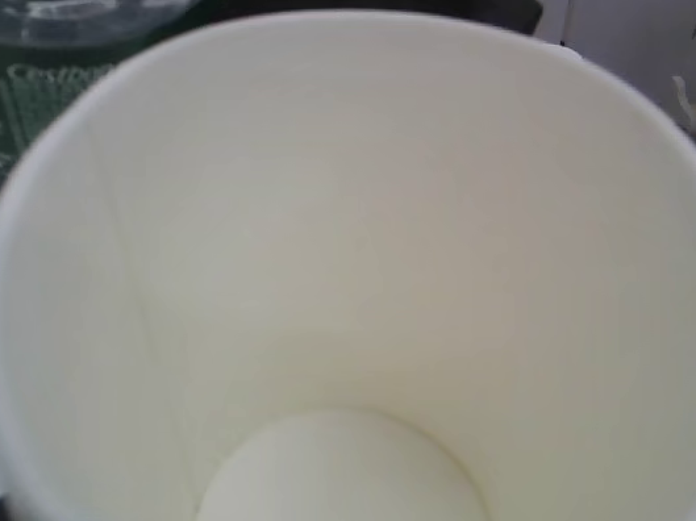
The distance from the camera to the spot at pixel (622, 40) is 175.9 cm.
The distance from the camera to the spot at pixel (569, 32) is 175.3 cm.
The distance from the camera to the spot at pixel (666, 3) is 168.0 cm.
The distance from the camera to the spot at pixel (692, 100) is 185.6 cm.
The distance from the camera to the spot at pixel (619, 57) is 179.2 cm.
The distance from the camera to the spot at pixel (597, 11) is 171.0 cm.
